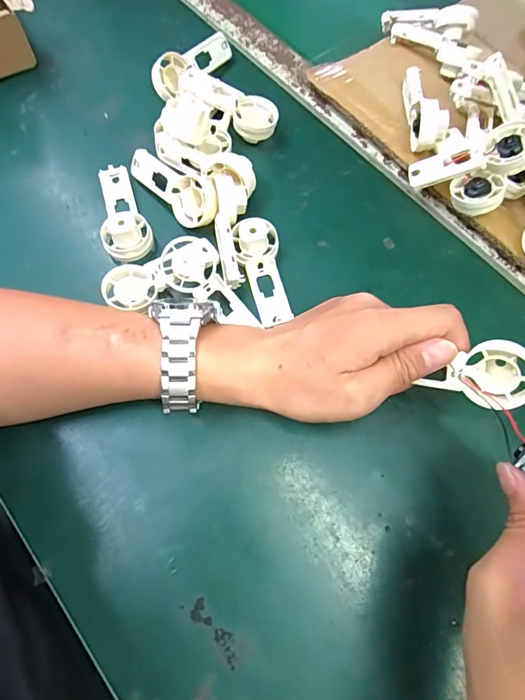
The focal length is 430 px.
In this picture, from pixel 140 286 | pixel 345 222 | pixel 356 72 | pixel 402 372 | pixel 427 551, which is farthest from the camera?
pixel 356 72

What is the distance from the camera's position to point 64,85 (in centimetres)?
42.5

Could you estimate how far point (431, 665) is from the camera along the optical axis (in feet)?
0.837

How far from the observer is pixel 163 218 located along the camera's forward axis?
37.1cm

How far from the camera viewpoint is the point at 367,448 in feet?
1.006

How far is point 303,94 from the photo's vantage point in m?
0.426

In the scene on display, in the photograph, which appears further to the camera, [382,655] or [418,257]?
[418,257]

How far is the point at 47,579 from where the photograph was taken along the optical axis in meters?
0.275

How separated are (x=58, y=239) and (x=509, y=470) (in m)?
0.471

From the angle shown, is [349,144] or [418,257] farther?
[349,144]

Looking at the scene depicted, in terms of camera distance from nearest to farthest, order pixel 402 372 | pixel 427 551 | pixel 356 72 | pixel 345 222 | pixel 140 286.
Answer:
pixel 402 372 → pixel 427 551 → pixel 140 286 → pixel 345 222 → pixel 356 72

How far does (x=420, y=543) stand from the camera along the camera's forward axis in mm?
283

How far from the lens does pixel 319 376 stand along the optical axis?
24.7cm

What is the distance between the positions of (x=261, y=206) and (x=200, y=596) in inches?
11.67

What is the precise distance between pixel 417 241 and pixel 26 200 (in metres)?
0.381

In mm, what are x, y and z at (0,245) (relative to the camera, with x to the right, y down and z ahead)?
(-288, -115, 471)

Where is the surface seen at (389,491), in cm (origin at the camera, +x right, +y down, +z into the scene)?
(8.7, 9.8, 29.6)

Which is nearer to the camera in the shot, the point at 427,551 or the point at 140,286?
the point at 427,551

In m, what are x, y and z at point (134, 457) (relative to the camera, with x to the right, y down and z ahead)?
(-0.090, 0.075, 0.300)

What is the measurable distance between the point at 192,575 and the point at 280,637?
6.6 cm

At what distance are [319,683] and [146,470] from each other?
16.7 centimetres

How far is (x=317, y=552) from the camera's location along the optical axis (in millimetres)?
281

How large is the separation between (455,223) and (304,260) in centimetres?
13.7
